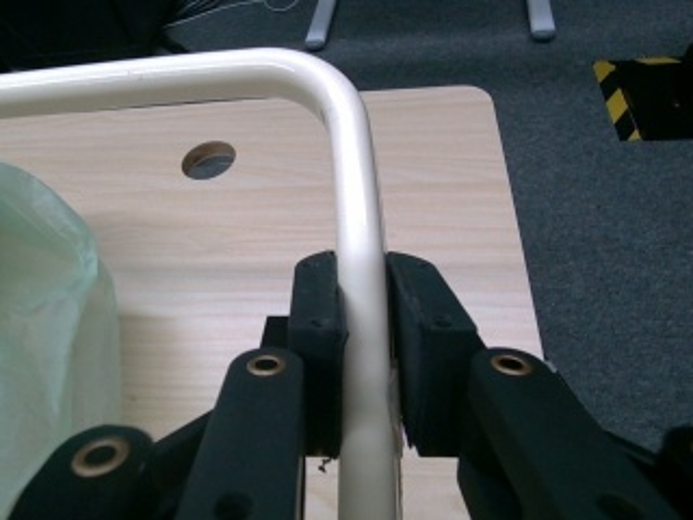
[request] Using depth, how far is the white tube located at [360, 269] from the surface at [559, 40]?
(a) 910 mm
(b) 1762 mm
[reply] b
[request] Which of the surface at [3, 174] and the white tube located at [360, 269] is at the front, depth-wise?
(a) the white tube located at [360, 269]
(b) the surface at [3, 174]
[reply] a
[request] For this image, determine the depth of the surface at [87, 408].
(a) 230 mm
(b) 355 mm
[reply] a
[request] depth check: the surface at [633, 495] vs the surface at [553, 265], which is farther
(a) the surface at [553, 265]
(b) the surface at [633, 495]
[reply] a
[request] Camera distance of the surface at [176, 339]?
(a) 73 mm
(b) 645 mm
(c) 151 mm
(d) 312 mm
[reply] d
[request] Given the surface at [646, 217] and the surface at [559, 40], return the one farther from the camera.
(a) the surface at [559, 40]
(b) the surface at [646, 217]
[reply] a
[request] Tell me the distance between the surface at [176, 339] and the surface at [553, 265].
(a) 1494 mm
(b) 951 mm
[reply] b
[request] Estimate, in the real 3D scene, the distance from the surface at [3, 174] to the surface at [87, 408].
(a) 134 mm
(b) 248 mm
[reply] a
